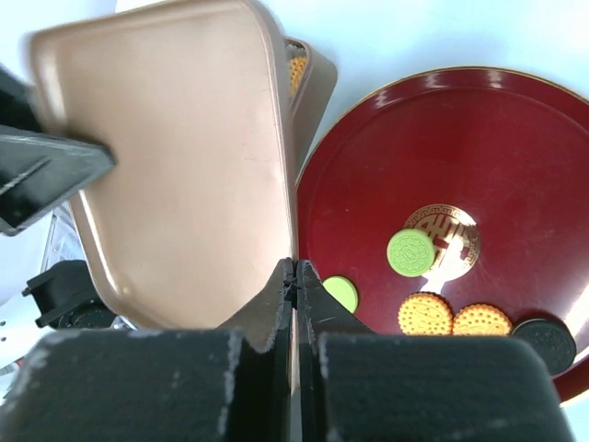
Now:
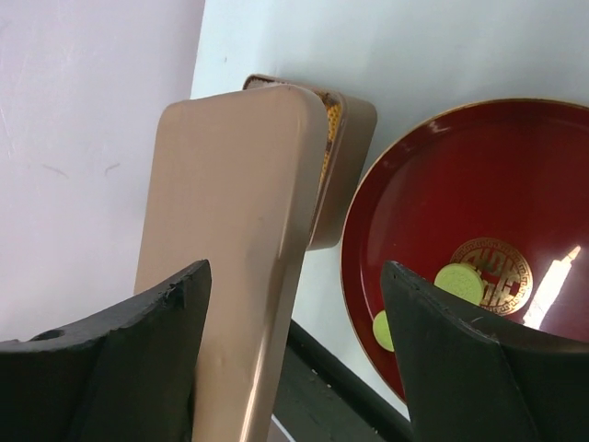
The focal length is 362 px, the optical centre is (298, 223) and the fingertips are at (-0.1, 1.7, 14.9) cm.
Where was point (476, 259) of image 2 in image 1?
[429, 225]
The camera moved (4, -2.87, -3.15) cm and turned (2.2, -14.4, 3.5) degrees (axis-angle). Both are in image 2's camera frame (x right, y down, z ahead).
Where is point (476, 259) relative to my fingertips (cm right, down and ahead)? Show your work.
Match in image 1: (429, 225)
Lens distortion: small
Corrected for the turn = (429, 225) rotated by (-2.2, 14.4, -3.5) degrees = (545, 228)
Shift in x = 545 − 476 = 69 px
Pixels from centre = 545 − 298 = 247 px
Depth = (focal length × move right − pixels from centre × move ahead) ÷ shift = (362 × 4 − 247 × (-3.15)) ÷ 69 = (1448 − (-778.05)) ÷ 69 = 2226.05 ÷ 69 = 32.3 cm
Right of the camera = (x − centre x) × depth ÷ focal length = (476 − 298) × 32.3 ÷ 362 = 15.9 cm
Down from the camera = (y − centre y) × depth ÷ focal length = (259 − 223) × 32.3 ÷ 362 = 3.2 cm
From the fingertips = (right, down, depth) − fingertips = (15.9, 3.2, 32.3) − (-0.1, 1.7, 14.9) = (16.0, 1.5, 17.4) cm
Between the fingers? no
